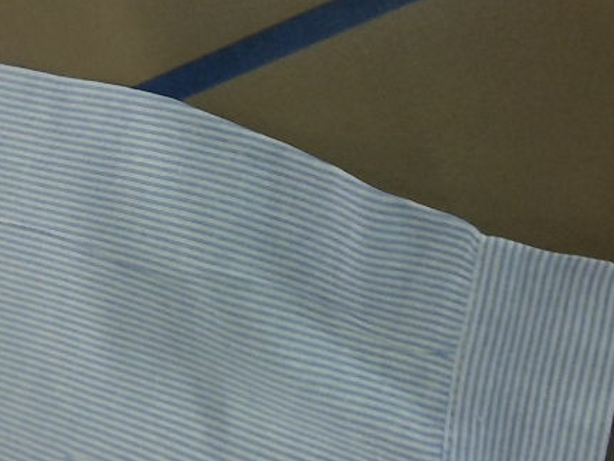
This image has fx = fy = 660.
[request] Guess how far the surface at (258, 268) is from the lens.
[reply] Approximately 19.9cm.
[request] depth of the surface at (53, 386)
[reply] Approximately 21.7cm.
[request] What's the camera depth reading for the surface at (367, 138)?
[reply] Approximately 19.5cm.
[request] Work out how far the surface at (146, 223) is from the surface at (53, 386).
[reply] Approximately 6.3cm.
